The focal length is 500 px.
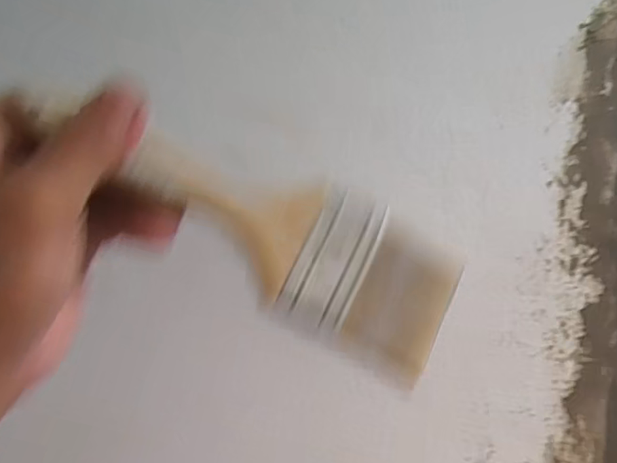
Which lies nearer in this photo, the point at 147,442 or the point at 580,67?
the point at 147,442

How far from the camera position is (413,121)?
12.68 inches

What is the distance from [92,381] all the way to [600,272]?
0.929 ft

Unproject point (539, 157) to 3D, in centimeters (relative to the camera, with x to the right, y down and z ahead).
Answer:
(14.5, -4.6, 31.5)

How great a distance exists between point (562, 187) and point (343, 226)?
16.6cm

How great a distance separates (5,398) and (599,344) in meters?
0.299

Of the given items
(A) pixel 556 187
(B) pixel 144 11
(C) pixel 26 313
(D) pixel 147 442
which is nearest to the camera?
(C) pixel 26 313

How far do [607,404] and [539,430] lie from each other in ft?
0.133

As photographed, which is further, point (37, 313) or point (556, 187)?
point (556, 187)

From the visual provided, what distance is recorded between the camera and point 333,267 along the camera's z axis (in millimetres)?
223

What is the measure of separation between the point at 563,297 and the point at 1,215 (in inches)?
11.35

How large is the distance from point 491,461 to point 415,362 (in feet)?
0.300

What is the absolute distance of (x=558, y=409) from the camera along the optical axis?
0.929ft

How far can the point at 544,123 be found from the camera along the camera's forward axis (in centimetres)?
32.0

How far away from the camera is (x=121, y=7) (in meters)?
0.428

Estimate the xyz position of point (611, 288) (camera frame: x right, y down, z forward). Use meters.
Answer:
(0.177, 0.033, 0.294)

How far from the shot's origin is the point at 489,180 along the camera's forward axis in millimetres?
315

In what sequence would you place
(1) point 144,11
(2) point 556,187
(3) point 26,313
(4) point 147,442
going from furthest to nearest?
(1) point 144,11
(2) point 556,187
(4) point 147,442
(3) point 26,313

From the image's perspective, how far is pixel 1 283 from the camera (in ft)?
0.540

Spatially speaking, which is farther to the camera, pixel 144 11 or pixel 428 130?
pixel 144 11

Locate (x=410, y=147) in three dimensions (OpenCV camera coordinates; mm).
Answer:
(64, -53, 317)

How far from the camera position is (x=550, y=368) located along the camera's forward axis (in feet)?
0.946

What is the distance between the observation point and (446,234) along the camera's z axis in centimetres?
30.6
